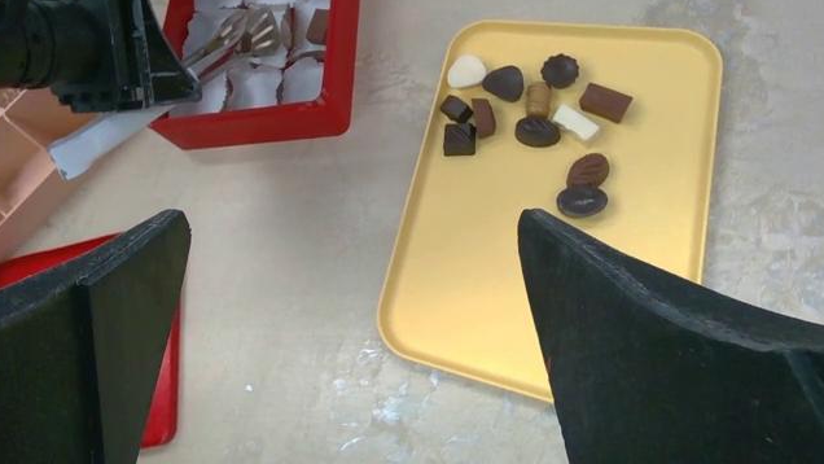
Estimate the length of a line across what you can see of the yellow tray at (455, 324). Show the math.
Physical size ≈ 22.4 cm
Edges: (417, 161), (703, 239)
Size in the image = sqrt((703 - 417)^2 + (239 - 161)^2) = 296 px
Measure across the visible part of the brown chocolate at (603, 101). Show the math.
Physical size ≈ 3.5 cm
Edges: (583, 94), (626, 110)
Size in the image = sqrt((626 - 583)^2 + (110 - 94)^2) = 46 px
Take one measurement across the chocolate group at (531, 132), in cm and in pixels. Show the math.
Physical size ≈ 3.4 cm
Edges: (515, 132), (559, 132)
Size in the image = 559 - 515 = 44 px
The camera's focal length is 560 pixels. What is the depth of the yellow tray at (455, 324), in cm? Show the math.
Depth = focal length * physical size / size in the image = 560 * 22.4 / 296 = 42.4 cm
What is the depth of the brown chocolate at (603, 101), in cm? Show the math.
Depth = focal length * physical size / size in the image = 560 * 3.5 / 46 = 42.6 cm
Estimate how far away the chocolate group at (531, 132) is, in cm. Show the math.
Depth = focal length * physical size / size in the image = 560 * 3.4 / 44 = 43.3 cm
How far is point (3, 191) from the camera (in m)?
0.62
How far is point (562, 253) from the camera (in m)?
0.12
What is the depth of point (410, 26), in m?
0.56
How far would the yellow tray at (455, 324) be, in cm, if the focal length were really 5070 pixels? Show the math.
Depth = focal length * physical size / size in the image = 5070 * 22.4 / 296 = 383.7 cm
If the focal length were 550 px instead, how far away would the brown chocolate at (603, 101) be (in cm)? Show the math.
Depth = focal length * physical size / size in the image = 550 * 3.5 / 46 = 41.8 cm
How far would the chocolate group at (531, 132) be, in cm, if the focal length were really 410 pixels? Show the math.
Depth = focal length * physical size / size in the image = 410 * 3.4 / 44 = 31.7 cm
